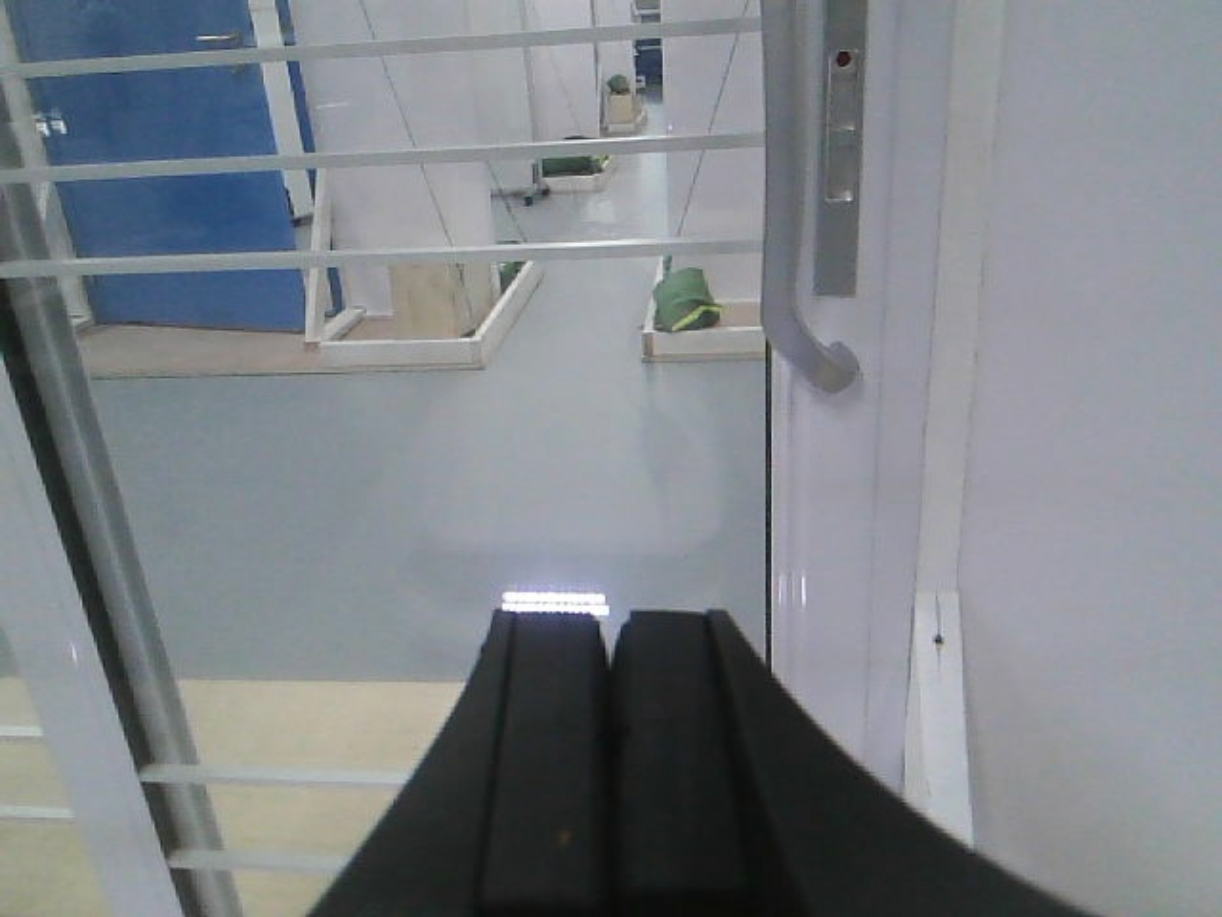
Query: Which way should the curved grey metal handle slide to get farther from the centre of the photo, left or right?
A) right
B) left
Result: A
Query: Which image half, left or right, should the arm drop a lid in so it is on the other side from the curved grey metal handle?
A) left
B) right
Result: A
